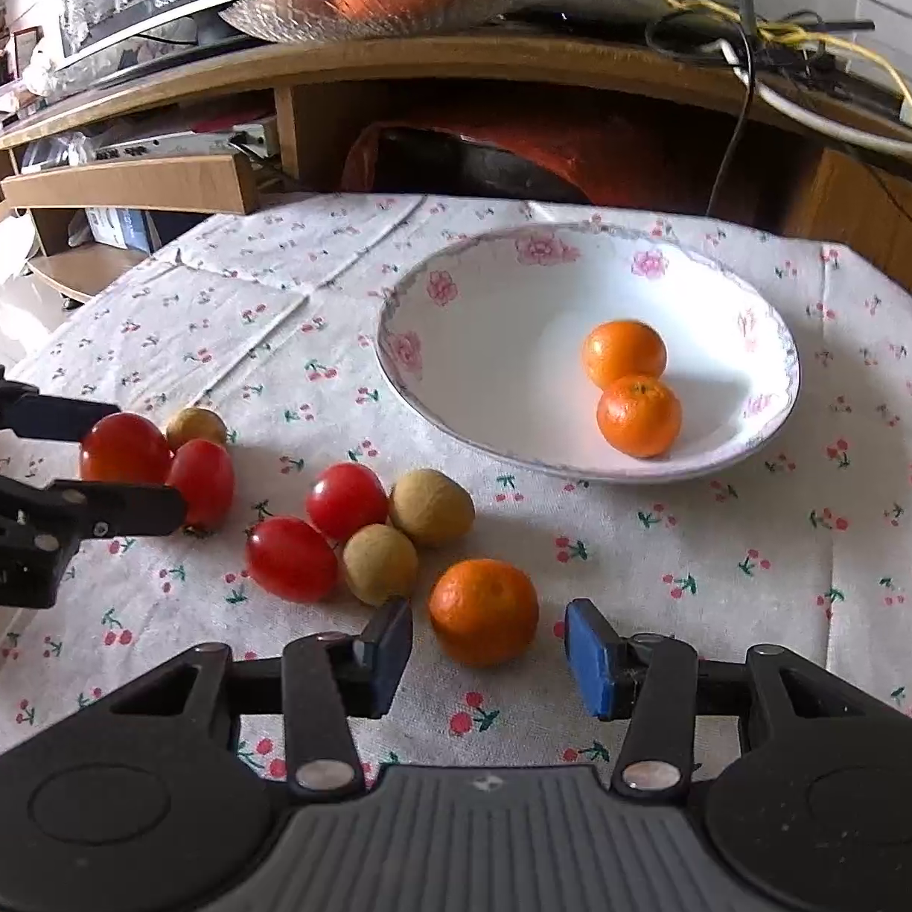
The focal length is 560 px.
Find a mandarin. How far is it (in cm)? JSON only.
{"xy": [484, 611], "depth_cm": 15.1}
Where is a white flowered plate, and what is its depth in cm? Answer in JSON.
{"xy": [506, 353], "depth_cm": 25.4}
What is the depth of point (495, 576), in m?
0.15
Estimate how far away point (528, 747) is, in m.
0.15
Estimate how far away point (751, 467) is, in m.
0.21
